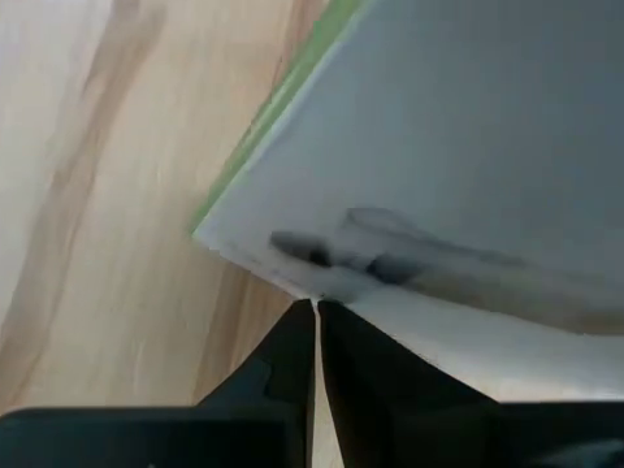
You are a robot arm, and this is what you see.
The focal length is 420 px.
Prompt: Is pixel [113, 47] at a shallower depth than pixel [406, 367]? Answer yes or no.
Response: no

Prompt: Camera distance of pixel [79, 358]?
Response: around 9.7cm

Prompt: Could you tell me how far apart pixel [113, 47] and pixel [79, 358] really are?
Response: around 8.2cm

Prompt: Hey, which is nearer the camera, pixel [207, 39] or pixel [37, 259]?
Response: pixel [37, 259]

